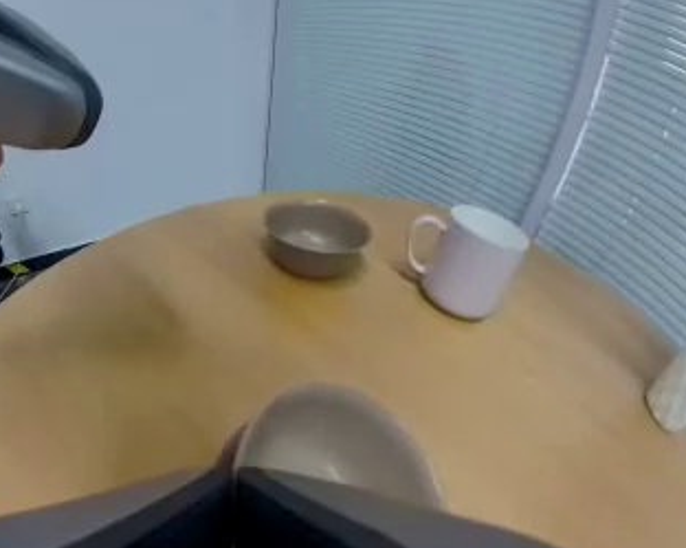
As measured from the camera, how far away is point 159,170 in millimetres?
1306

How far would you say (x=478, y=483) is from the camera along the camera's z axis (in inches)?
8.35

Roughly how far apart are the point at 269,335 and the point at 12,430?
0.211 meters

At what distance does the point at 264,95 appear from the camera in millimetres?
1361

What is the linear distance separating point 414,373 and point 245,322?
0.150 metres

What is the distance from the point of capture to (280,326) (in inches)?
11.15

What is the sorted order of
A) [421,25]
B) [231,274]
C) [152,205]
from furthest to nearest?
[152,205], [421,25], [231,274]

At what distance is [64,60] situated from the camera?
75mm

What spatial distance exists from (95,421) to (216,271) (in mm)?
192

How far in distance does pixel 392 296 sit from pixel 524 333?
0.519ft

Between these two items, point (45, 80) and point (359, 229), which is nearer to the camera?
point (45, 80)

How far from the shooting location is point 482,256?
31.8 cm

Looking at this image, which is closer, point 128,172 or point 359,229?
point 359,229

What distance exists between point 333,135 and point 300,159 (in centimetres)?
21.3

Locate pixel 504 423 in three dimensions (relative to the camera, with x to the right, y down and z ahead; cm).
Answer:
(13.8, 11.7, 26.2)

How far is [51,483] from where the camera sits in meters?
0.119

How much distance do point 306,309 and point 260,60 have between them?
1.354m

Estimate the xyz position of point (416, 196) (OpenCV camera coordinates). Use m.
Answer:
(0.212, -0.216, 0.977)

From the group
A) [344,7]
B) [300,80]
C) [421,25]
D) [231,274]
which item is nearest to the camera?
[231,274]

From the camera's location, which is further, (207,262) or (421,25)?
(421,25)

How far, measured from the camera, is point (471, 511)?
0.193m

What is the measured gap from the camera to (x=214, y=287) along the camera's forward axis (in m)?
0.302

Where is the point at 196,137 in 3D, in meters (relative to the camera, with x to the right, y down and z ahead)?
(-0.606, -0.620, 1.315)
